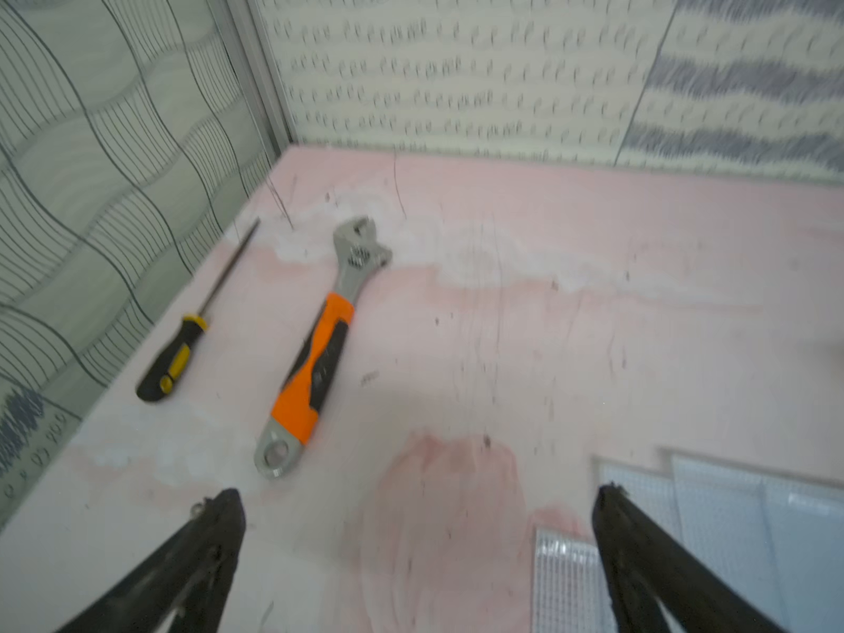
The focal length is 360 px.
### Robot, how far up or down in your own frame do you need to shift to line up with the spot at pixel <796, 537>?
Offset is 79 mm down.

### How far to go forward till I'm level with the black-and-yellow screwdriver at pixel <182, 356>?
I'd say 137 mm.

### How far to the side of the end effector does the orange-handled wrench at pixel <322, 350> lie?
Something like 62 mm left.

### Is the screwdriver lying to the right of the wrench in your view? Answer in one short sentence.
No, the screwdriver is lying to the left of the wrench.

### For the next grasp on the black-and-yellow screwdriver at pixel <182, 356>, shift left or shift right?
Left, that's it.

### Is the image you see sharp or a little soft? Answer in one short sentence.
The image is a little soft and blurry.

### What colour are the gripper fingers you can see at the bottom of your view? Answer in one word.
Black

